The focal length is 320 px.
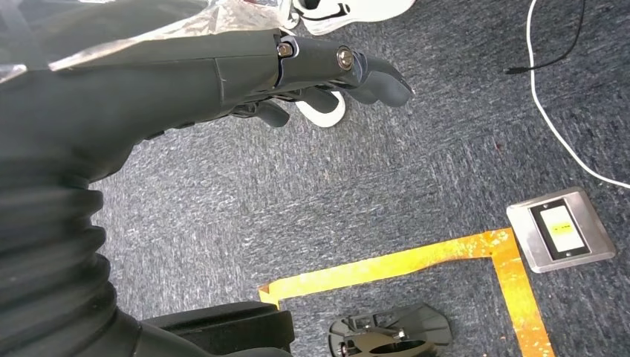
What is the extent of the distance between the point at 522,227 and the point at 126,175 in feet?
3.81

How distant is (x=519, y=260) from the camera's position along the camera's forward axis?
53.8cm

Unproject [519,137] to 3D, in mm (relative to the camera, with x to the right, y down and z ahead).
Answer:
(380, -72, 593)

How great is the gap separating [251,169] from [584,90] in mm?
732

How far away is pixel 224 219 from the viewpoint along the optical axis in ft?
2.82

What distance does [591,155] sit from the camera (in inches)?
21.23

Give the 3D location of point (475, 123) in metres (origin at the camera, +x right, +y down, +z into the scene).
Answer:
(0.318, -0.105, 0.635)

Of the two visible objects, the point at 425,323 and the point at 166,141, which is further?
the point at 166,141

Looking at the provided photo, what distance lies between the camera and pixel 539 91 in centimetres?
60.2

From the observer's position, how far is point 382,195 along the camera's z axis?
2.229 feet

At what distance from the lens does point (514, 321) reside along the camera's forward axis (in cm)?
52.0

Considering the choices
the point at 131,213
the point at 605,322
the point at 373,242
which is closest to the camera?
the point at 605,322

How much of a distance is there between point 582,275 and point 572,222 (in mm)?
83

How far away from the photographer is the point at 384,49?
2.564 feet

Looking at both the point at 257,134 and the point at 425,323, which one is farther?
the point at 257,134

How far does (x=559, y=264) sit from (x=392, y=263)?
0.27m

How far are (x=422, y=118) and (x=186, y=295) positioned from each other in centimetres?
74.8

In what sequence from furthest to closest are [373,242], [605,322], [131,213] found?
1. [131,213]
2. [373,242]
3. [605,322]

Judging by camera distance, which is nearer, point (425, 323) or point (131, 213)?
point (425, 323)

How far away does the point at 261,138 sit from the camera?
2.882 ft

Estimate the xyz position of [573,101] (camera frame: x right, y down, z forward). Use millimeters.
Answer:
(465, -134, 573)

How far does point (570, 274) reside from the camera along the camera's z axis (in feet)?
1.66

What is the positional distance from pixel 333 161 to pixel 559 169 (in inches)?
17.08
